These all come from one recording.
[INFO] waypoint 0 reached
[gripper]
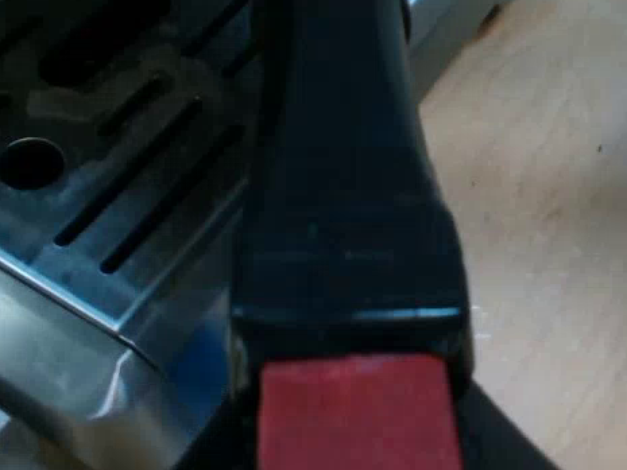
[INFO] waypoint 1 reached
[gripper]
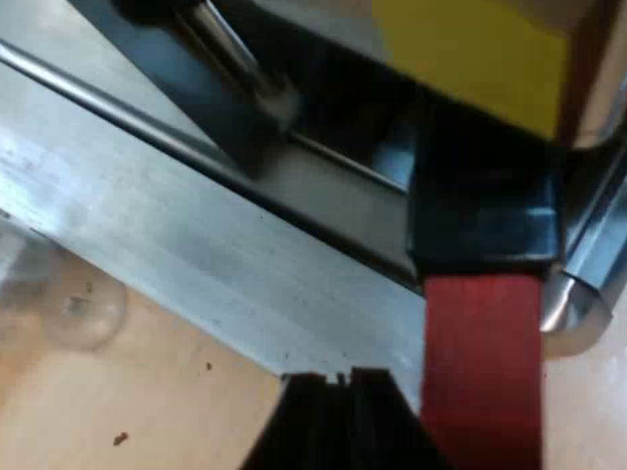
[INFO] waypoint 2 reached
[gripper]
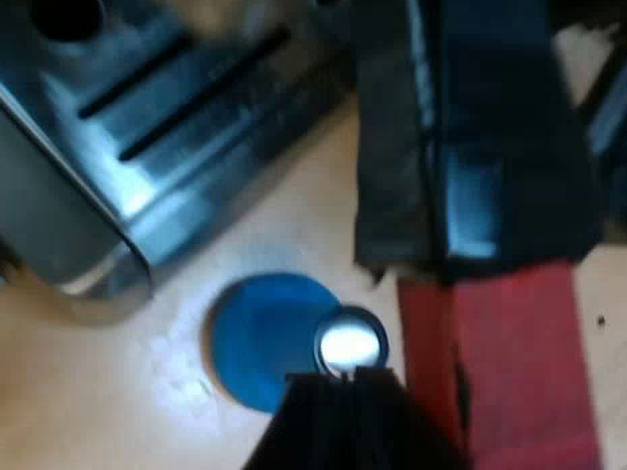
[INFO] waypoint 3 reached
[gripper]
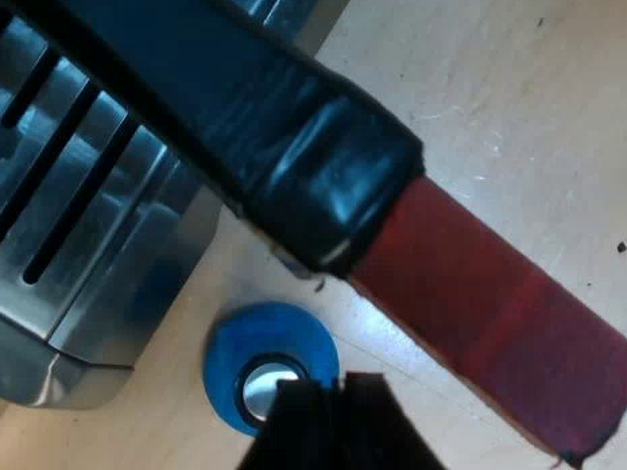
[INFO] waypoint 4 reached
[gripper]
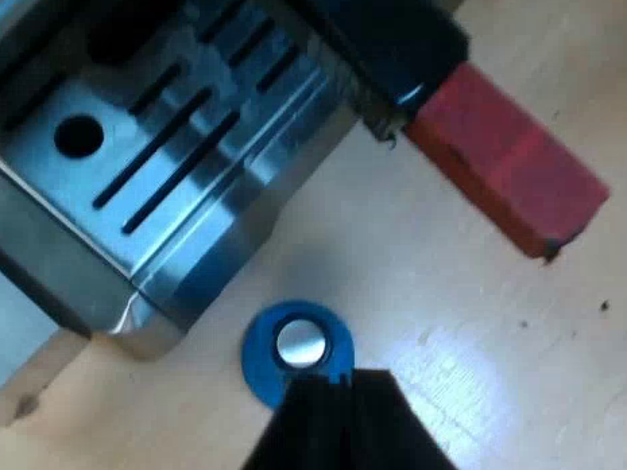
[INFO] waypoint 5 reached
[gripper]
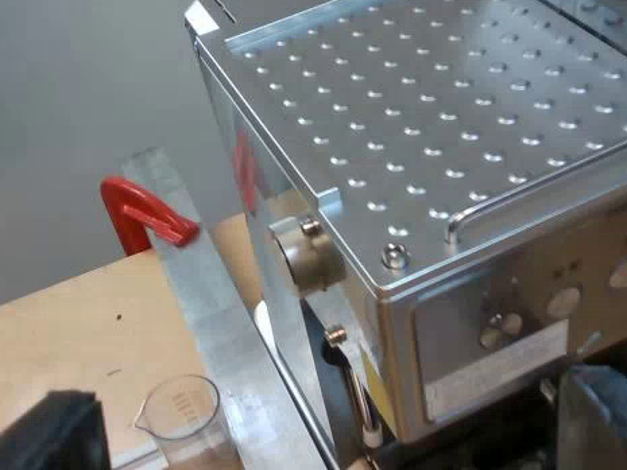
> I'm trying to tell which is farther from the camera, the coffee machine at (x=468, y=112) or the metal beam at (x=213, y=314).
the metal beam
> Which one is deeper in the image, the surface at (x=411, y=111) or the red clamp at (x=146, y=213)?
the red clamp at (x=146, y=213)
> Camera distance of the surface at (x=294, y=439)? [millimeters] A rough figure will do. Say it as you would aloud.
five hundred sixty-six millimetres
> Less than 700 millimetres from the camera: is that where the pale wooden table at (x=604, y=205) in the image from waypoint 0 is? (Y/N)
Y
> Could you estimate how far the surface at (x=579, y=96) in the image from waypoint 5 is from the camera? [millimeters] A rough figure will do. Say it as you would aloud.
three hundred forty-nine millimetres
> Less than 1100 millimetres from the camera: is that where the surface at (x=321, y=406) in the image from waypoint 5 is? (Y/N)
Y
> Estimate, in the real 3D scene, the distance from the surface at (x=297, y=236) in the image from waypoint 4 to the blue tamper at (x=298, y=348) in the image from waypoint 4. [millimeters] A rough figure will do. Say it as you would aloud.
ninety millimetres
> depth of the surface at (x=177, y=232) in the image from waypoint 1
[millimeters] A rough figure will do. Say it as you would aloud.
three hundred three millimetres
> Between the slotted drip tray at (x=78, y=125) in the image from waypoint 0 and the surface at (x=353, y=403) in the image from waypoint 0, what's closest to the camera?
the surface at (x=353, y=403) in the image from waypoint 0
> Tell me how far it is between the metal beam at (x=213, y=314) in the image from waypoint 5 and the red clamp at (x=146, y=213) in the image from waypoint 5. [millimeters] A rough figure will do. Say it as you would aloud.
one hundred thirty-three millimetres
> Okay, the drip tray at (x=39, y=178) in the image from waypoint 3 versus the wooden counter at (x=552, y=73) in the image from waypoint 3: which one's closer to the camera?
the drip tray
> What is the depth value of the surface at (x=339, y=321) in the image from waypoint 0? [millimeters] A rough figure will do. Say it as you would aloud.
eighty-two millimetres
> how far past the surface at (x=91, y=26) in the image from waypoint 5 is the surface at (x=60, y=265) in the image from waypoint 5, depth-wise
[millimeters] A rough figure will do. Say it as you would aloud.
one hundred eighty-two millimetres
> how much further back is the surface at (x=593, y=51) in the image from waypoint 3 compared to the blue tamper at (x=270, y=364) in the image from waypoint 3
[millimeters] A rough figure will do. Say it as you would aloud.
eighty-three millimetres
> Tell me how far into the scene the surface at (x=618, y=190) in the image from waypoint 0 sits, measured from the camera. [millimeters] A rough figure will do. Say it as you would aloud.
three hundred twenty-nine millimetres
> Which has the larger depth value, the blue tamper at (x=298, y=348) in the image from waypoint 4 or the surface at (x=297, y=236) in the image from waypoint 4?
the surface at (x=297, y=236) in the image from waypoint 4
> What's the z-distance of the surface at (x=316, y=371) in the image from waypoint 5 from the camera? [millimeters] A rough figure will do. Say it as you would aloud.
five hundred four millimetres
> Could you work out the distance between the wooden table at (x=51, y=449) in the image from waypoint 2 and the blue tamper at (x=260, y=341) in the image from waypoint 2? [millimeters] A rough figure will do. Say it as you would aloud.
seventy-four millimetres
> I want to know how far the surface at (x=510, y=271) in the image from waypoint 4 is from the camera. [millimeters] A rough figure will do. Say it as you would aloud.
three hundred eighty-two millimetres
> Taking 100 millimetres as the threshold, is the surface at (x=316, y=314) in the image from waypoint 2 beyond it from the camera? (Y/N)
Y
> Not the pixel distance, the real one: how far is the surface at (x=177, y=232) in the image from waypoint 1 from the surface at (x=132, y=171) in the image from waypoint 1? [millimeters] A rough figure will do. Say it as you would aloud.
thirty millimetres
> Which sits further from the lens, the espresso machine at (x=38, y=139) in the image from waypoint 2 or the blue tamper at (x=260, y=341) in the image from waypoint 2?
the blue tamper
